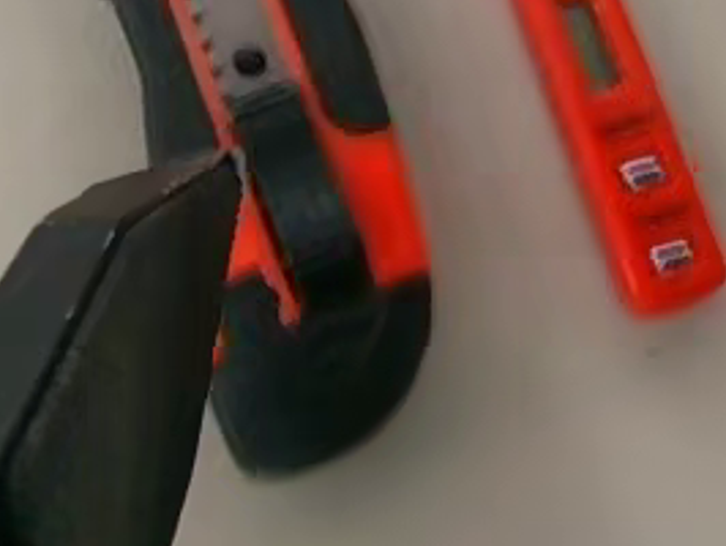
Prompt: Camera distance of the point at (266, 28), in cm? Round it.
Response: 17 cm

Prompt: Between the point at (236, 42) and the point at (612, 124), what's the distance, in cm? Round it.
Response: 6 cm

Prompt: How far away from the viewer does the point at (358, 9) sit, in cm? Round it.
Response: 19 cm

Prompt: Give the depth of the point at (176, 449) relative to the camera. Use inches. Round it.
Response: 4 in

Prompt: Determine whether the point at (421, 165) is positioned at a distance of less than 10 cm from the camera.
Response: no

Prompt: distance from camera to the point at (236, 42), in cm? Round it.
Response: 17 cm

